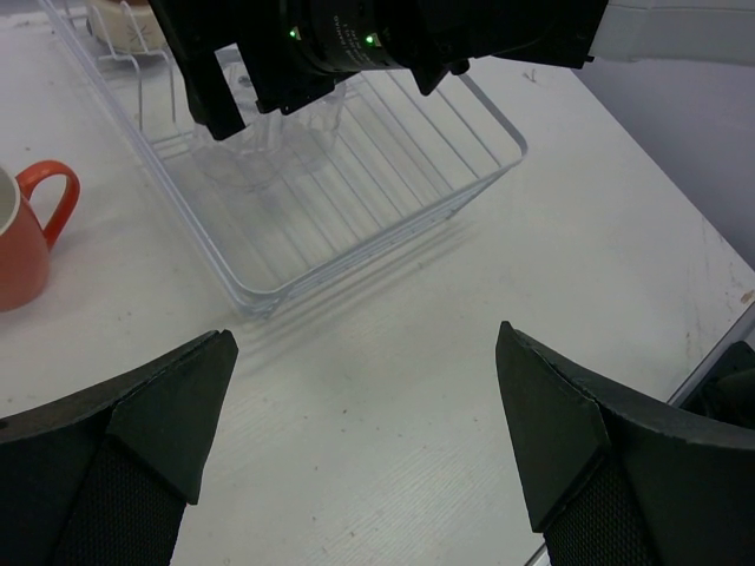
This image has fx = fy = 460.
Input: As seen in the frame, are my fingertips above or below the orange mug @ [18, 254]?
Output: Below.
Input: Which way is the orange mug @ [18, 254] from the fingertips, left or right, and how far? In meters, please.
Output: 0.228 meters to the left.
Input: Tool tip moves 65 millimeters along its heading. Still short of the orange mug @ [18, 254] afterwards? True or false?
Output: True.
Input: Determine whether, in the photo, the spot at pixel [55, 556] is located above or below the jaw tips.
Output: Below.
